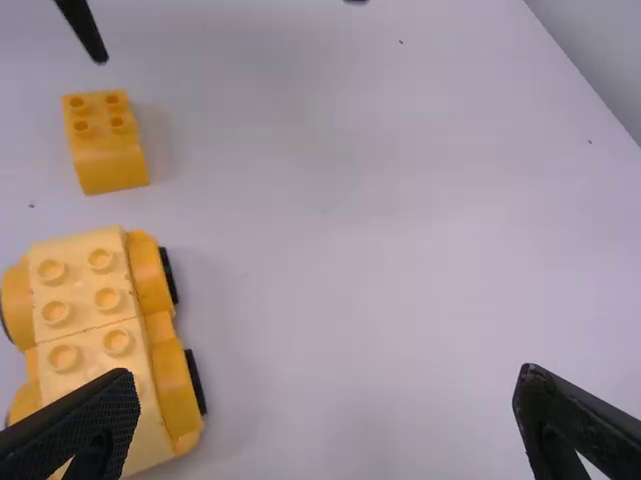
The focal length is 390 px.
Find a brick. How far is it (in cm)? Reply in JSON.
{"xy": [105, 150], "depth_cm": 19.0}
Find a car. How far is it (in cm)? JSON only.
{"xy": [101, 331], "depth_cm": 13.3}
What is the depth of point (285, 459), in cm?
16.2
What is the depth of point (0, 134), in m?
0.20
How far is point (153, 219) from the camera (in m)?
0.20
